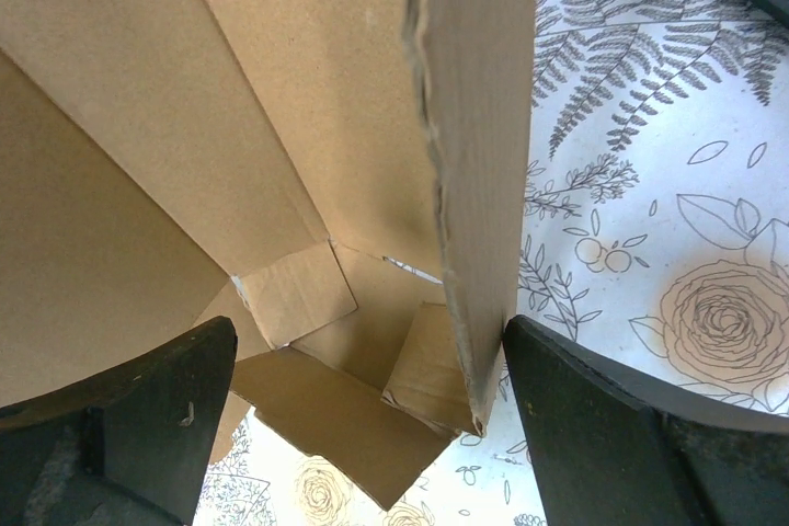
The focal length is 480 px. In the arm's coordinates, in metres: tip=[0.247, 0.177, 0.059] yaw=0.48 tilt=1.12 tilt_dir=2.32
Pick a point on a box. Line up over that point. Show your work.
Box: pixel (168, 150)
Where the gripper would land: (409, 330)
Offset right in the image: about -0.047 m
Offset up in the image: about 0.053 m
Image right, in the arm's axes = (cos(yaw), sin(yaw)) = (cos(0.48), sin(0.48)) = (0.887, 0.462)
Image up, in the arm's axes = (-sin(yaw), cos(yaw)) = (-0.462, 0.887)
Move = offset right * image right + offset up * image up = -0.047 * (0.887, 0.462) + 0.053 * (-0.462, 0.887) = (-0.066, 0.025) m
Target = tip + move = (0.247, 0.177) + (-0.066, 0.025) = (0.181, 0.202) m
Length of the move = sqrt((-0.066)^2 + 0.025^2) = 0.071 m
Already lined up (within 0.02 m)? 0.071 >= 0.02, so no
